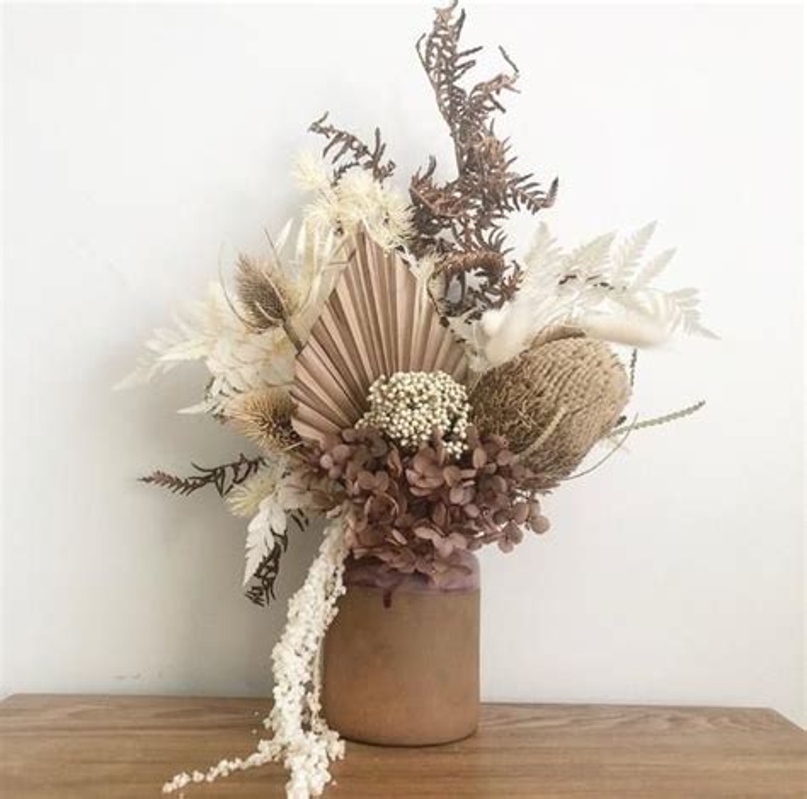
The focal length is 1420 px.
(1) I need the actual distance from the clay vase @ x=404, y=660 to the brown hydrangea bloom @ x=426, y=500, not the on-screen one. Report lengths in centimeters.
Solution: distance from the clay vase @ x=404, y=660 to the brown hydrangea bloom @ x=426, y=500 is roughly 13.5cm
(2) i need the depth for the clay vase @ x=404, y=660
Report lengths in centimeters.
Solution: The distance between the lens and the clay vase @ x=404, y=660 is 113.4cm.
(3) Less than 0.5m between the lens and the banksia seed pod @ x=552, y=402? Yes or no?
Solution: No
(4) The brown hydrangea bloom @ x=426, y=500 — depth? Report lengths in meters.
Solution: The brown hydrangea bloom @ x=426, y=500 is at a depth of 1.102m.
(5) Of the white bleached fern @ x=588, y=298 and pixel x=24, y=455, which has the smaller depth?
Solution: Between the white bleached fern @ x=588, y=298 and pixel x=24, y=455, the lens is nearest to the white bleached fern @ x=588, y=298.
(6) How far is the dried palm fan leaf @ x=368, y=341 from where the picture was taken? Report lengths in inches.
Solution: From the viewpoint of this photo, the dried palm fan leaf @ x=368, y=341 is 44.5in away.
